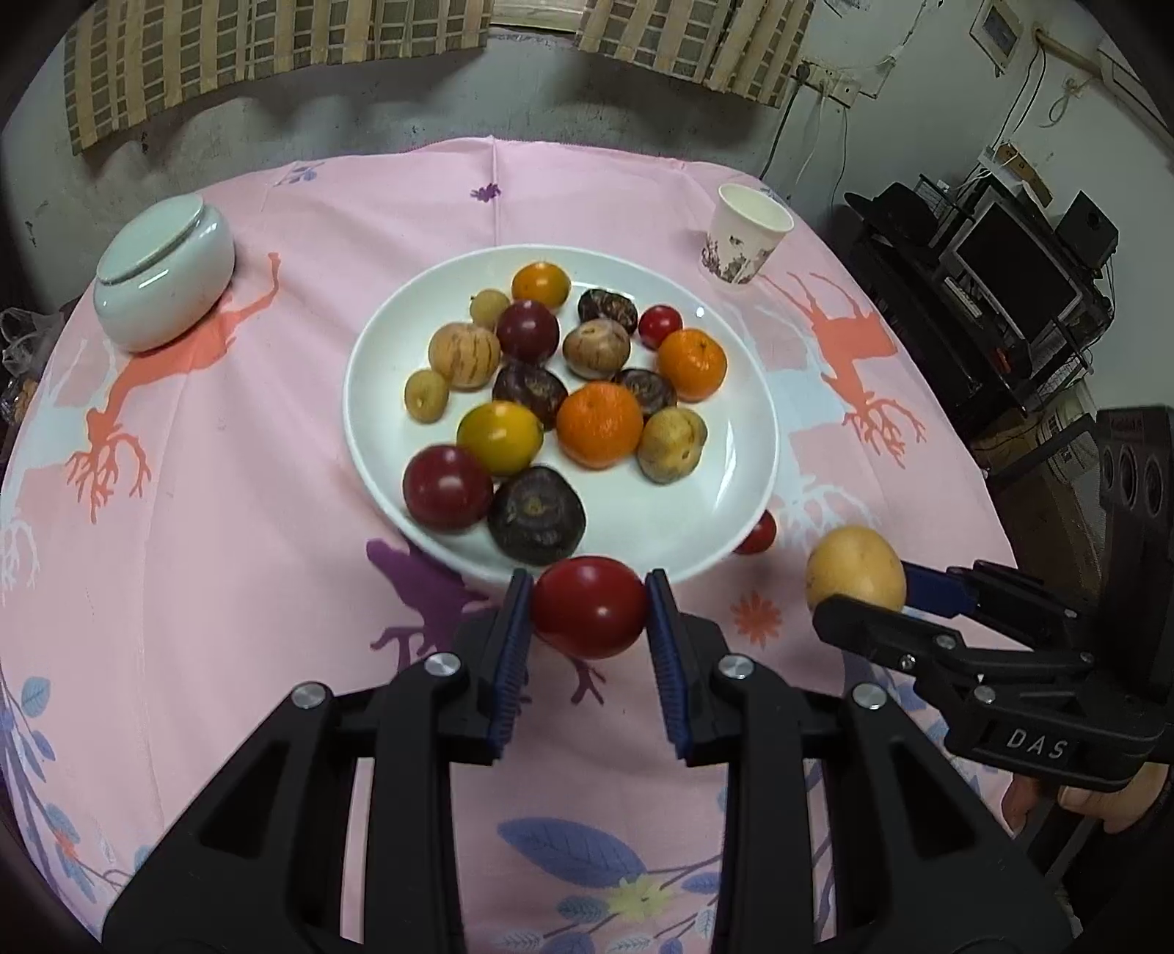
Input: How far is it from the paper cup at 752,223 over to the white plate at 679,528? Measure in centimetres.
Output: 25.3
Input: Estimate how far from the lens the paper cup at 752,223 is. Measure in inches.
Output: 12.1
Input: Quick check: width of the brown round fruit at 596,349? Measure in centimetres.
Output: 4.0
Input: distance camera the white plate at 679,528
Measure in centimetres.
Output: 24.2
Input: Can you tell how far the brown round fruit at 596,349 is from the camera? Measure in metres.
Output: 0.257
